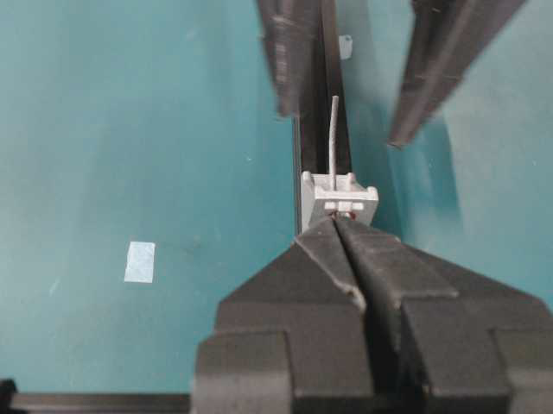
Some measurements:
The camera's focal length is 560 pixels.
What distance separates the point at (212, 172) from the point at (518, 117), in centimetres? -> I'd say 15.5 cm.
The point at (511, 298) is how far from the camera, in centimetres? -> It's about 8.4 cm away.
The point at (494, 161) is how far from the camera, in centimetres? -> Depth: 26.4 cm.
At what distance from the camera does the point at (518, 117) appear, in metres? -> The camera is 0.281 m from the point at (518, 117).
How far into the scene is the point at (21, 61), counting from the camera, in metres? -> Depth: 0.280 m.
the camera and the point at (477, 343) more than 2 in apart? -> yes
